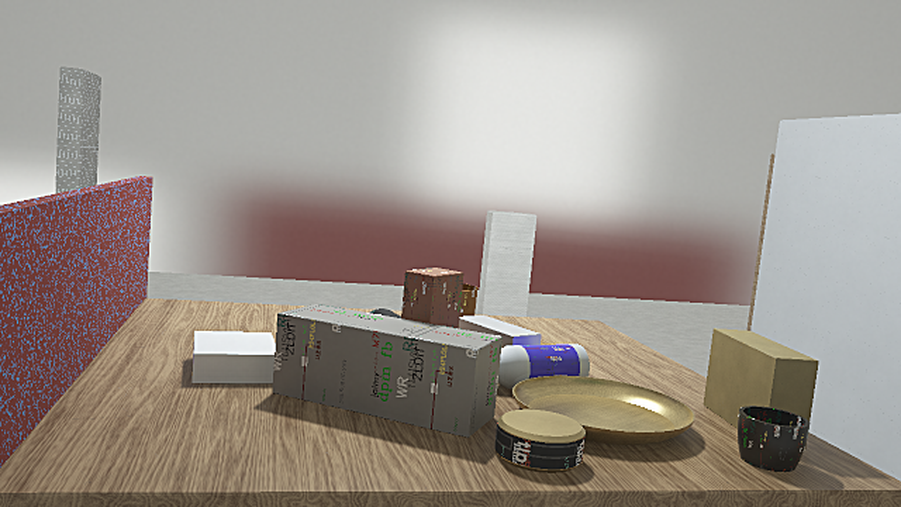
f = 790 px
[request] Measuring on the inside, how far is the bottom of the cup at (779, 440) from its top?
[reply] 4cm
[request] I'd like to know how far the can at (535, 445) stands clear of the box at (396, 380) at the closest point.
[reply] 3cm
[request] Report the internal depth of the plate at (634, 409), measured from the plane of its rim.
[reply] 2cm
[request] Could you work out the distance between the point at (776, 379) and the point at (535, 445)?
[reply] 30cm
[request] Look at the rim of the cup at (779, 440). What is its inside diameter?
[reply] 6cm
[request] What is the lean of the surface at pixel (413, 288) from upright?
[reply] 0 deg
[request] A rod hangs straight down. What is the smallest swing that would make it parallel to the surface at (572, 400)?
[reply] 89 deg
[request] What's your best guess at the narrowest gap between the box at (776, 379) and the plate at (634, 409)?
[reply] 6cm
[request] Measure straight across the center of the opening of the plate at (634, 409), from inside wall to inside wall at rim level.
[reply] 20cm
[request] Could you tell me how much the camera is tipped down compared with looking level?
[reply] 6 deg
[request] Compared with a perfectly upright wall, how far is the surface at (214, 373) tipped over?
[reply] 0 deg
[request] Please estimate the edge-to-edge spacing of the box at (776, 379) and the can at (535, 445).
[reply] 23cm
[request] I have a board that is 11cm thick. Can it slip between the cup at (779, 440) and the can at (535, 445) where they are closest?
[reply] yes
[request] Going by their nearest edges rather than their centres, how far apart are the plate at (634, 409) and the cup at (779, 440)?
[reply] 4cm
